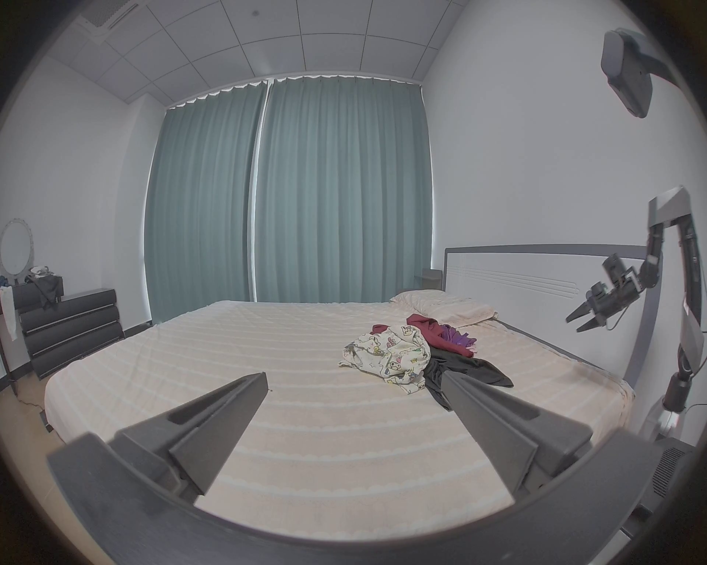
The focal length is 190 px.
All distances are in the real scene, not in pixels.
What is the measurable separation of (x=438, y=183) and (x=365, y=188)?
0.718 metres

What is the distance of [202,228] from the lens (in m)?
1.643

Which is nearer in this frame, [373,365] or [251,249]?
[373,365]

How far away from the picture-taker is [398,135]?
1.685m

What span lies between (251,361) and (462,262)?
1.441 m

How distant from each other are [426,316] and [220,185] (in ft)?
7.307

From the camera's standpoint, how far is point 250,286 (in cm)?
175.3

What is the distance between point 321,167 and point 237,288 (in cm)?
145.8

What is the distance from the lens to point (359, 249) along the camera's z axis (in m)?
1.813

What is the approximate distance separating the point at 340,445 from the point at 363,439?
5.1 centimetres

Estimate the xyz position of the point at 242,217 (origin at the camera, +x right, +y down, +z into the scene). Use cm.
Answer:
(-108.6, -63.8, 166.8)

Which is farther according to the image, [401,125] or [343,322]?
[401,125]

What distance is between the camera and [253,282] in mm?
1755

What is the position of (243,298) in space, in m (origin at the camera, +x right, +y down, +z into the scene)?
(-1.105, 0.161, 1.771)

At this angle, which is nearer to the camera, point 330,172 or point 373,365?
point 373,365

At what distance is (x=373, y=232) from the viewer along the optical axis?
71.13 inches

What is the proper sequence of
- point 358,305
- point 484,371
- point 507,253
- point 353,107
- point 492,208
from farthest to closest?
point 353,107
point 358,305
point 492,208
point 507,253
point 484,371

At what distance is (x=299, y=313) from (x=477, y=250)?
49.56 inches

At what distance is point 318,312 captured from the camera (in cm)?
126.9

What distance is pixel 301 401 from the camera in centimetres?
44.7

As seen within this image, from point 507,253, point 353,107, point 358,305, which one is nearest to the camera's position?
point 507,253

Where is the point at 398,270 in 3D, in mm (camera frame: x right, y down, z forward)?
(467, -120, 1917)

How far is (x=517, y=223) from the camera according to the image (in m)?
0.792
